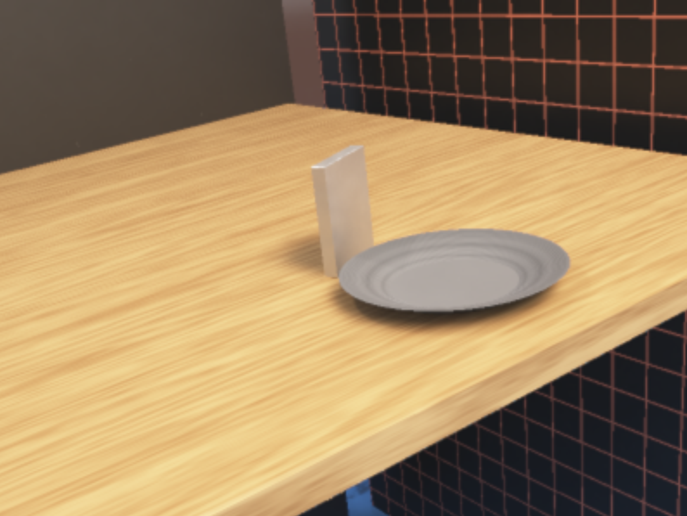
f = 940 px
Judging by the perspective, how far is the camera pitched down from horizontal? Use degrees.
19

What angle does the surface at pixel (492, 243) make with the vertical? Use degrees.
70

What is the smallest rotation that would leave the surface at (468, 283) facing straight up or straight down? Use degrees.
0

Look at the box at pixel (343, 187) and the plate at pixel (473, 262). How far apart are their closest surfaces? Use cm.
1.4

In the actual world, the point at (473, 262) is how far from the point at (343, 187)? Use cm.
12.3

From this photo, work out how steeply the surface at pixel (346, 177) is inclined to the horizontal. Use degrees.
90

